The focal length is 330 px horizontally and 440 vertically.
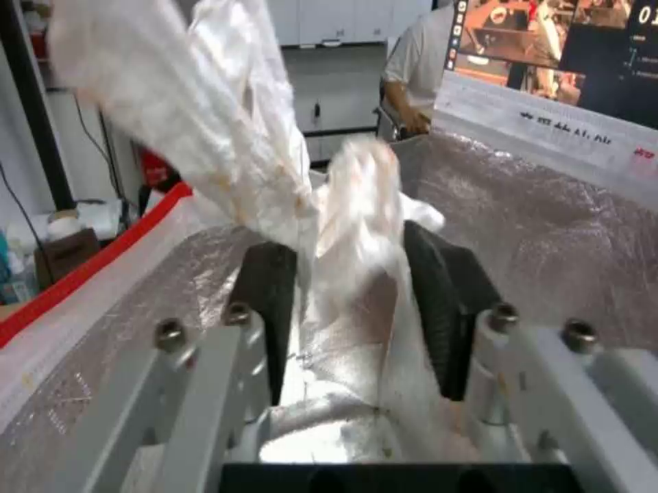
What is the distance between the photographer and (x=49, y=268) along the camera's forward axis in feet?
2.653

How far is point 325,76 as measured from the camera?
274.4 cm

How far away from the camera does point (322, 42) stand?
2531mm

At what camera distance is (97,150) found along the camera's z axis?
1454mm
